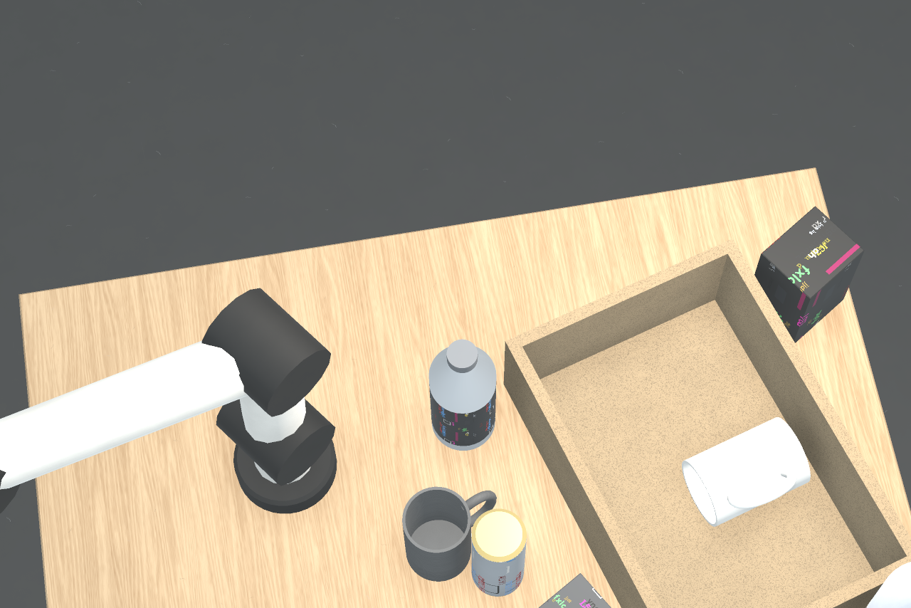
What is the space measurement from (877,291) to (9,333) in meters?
1.244

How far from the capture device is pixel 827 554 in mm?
1986

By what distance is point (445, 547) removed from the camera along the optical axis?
1.992 meters

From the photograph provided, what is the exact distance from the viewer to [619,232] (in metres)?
2.136

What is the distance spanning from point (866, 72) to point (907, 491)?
2.169 ft

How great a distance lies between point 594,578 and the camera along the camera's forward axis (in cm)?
198.1

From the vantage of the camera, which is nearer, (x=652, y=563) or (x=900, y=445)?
(x=652, y=563)

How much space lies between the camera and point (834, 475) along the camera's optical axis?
1967 millimetres

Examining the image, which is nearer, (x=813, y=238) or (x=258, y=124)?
(x=813, y=238)

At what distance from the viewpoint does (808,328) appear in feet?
6.804

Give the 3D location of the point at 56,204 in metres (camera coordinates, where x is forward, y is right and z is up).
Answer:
(2.869, -0.587, 0.146)

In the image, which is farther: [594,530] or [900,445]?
[900,445]

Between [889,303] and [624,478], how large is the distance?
2.985 feet

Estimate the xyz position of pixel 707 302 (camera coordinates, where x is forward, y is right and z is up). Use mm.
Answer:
(2097, 271, 1)

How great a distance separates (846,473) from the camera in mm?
1930

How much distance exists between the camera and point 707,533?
199.6 cm

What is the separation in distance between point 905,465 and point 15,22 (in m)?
1.484
